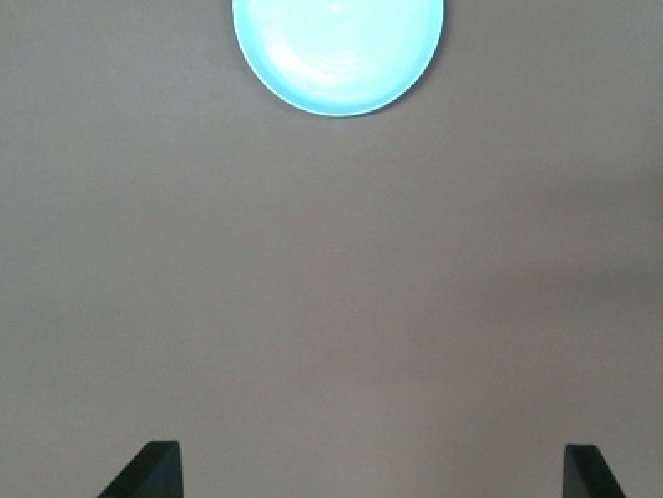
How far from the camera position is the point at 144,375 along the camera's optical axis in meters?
0.685

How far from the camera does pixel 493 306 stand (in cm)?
61.2

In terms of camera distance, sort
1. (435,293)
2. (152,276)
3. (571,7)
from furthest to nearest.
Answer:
(152,276)
(435,293)
(571,7)

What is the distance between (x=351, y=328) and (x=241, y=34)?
0.291 m

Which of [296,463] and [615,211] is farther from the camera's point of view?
[296,463]

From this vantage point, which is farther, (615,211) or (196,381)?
(196,381)

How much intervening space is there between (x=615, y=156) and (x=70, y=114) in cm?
51.0

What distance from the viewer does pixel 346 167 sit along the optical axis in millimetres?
607

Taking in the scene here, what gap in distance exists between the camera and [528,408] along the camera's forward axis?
627 millimetres

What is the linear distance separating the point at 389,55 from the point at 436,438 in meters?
0.376

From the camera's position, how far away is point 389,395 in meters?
0.647

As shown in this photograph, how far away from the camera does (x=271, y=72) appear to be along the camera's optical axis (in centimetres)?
58.8

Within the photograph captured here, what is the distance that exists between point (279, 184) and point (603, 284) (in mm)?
322

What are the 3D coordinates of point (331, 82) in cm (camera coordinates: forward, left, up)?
(58.7, -0.1, 15.0)

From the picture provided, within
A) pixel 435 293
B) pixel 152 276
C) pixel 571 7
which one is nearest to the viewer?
pixel 571 7

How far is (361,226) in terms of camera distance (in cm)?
61.6

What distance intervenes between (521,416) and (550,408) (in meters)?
0.029

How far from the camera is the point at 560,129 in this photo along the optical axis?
0.567 m

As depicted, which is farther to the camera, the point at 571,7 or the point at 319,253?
the point at 319,253

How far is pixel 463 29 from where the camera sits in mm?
564

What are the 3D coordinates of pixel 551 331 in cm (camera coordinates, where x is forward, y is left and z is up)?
(60.7, -21.3, -8.0)

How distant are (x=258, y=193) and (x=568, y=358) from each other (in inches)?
13.37

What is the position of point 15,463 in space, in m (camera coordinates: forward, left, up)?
(0.730, 0.330, -0.226)
